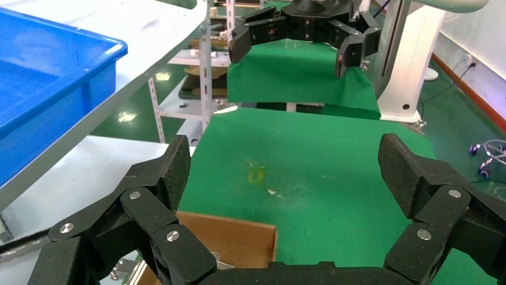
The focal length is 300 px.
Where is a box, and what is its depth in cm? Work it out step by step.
Position in the image: (243, 240)
Edge pixels: (221, 261), (228, 219)
Span in the image = √((228 - 221)² + (261 - 219)²) = 43 px
Physical span ≈ 7.0 cm
Distance = focal length · physical span / span in the image = 300 · 7.0 / 43 = 48.8 cm
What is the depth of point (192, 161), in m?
0.692
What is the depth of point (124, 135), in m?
2.117
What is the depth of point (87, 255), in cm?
9.1
